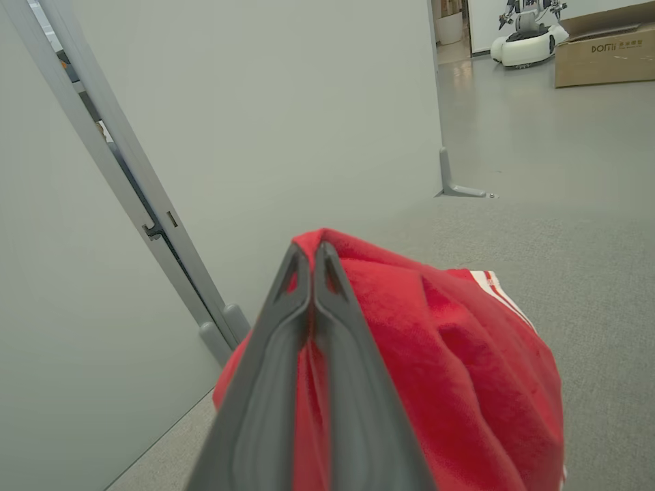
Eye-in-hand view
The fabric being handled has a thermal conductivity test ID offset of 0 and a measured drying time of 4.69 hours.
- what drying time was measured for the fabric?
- The measured drying time is 4.69 hours.
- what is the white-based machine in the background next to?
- It's next to a cardboard box.
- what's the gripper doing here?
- picking up or holding a red cloth
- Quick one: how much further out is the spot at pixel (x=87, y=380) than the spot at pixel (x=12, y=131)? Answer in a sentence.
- The depth of the spot at pixel (x=87, y=380) exceeds that of the spot at pixel (x=12, y=131) by 14.3 cm.
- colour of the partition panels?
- light grey
